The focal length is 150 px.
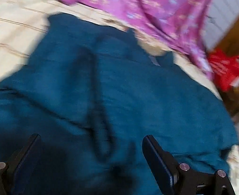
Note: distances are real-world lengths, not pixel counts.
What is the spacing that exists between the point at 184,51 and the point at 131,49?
0.77m

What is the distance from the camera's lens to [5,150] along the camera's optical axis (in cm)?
9.4

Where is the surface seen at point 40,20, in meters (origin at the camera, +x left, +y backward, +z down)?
(0.185, -0.283, -0.193)

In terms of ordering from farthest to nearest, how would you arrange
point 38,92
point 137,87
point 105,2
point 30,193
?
point 105,2, point 137,87, point 38,92, point 30,193

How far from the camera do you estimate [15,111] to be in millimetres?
121

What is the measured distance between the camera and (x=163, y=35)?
83.6 cm

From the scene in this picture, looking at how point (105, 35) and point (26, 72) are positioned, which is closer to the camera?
point (26, 72)

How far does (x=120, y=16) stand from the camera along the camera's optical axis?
66.3 cm

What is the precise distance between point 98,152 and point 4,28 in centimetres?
29.8

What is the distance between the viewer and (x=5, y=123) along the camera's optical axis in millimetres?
107

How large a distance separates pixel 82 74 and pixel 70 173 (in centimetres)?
12.2

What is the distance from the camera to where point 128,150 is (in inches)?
6.60

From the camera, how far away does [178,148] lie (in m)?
0.20

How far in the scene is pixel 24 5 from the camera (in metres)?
0.29

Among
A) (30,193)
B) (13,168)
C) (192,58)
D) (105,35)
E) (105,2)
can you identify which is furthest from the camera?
(192,58)

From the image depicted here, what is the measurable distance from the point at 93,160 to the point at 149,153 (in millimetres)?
68

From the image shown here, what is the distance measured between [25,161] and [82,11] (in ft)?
1.64

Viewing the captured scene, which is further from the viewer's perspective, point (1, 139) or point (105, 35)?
point (105, 35)

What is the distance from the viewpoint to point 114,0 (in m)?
0.59

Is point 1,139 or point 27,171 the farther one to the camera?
point 1,139

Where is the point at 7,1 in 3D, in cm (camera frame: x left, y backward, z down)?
(31.3, -26.3, -29.5)

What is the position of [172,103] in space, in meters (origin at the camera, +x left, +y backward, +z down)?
(-0.080, -0.208, 0.008)

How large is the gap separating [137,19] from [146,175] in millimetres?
820
